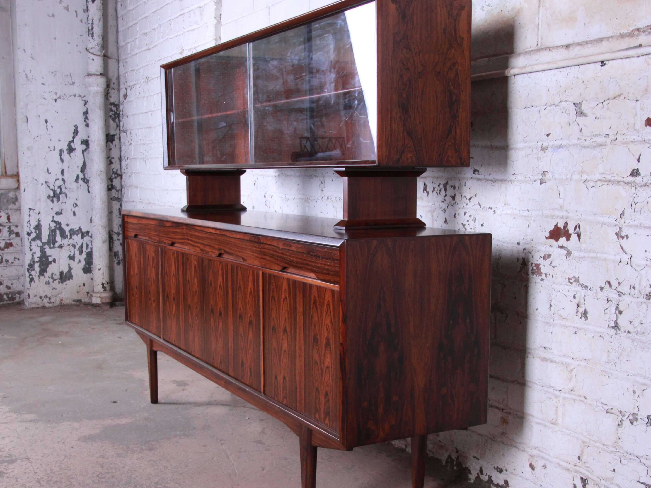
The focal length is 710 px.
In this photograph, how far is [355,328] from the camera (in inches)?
78.2

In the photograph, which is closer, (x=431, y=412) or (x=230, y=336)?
(x=431, y=412)

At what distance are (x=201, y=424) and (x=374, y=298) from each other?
1.49 metres

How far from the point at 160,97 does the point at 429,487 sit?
11.3 feet

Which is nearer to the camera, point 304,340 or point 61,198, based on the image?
point 304,340

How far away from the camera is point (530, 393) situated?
89.4 inches

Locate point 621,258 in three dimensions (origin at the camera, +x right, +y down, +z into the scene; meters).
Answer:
(0.83, 0.04, 1.96)

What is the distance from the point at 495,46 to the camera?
2350mm

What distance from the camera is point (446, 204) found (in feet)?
8.50

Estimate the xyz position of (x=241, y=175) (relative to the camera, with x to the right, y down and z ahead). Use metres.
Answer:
(-0.48, -0.39, 4.10)

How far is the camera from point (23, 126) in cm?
566

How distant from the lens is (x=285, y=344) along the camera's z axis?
2.28 m

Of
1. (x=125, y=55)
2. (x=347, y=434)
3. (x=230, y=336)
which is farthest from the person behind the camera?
(x=125, y=55)

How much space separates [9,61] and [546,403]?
5.14 meters

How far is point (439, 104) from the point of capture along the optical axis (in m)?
2.17

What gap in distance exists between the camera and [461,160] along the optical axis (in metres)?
2.23

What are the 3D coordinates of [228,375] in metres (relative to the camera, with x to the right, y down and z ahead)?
(-0.36, 0.50, 2.68)

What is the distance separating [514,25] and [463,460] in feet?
4.99

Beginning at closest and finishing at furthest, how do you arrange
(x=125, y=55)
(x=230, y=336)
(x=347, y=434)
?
(x=347, y=434), (x=230, y=336), (x=125, y=55)

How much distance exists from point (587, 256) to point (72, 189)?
472 centimetres

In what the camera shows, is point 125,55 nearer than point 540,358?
No

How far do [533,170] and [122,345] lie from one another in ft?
10.5

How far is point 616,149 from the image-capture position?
6.44 ft
